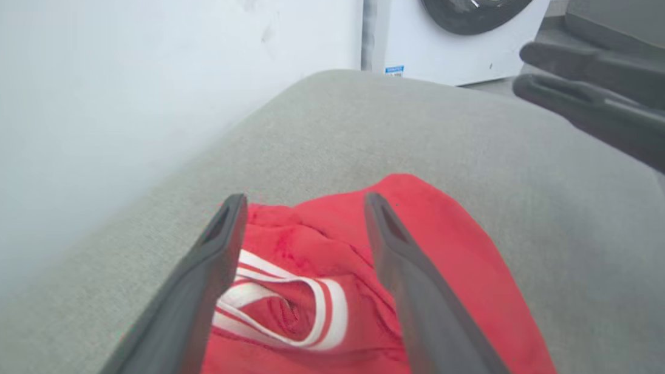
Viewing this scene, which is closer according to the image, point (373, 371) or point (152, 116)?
point (373, 371)

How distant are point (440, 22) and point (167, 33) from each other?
0.948 m

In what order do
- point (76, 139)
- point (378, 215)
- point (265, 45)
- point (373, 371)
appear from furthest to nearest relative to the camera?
point (265, 45)
point (76, 139)
point (373, 371)
point (378, 215)

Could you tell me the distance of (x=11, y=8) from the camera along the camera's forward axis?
0.920 feet

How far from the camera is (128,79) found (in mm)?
418

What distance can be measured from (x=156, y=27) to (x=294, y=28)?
36.2cm

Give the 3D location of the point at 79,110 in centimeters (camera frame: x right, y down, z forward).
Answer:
(-34.6, -10.5, 37.3)

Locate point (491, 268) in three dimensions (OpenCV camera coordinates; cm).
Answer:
(11.1, 5.7, 21.1)

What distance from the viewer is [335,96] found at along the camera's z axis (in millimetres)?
506

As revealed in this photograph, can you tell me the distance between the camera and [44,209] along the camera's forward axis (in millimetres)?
370

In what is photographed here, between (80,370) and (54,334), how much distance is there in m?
0.047

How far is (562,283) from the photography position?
243 mm

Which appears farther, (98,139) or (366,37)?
(366,37)

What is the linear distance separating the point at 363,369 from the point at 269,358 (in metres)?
0.050

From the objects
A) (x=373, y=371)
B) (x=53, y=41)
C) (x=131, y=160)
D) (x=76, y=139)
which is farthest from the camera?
(x=131, y=160)

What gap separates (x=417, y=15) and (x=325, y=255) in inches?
43.49

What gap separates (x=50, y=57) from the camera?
32.7 cm

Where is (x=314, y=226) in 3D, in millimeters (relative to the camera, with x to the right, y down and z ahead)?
(-13, 27, 203)

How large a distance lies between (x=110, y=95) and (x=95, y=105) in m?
0.026

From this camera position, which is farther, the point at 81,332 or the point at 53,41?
the point at 53,41

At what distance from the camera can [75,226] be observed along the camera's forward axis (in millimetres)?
412

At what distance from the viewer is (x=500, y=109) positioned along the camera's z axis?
44.4cm

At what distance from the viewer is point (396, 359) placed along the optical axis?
0.502ft
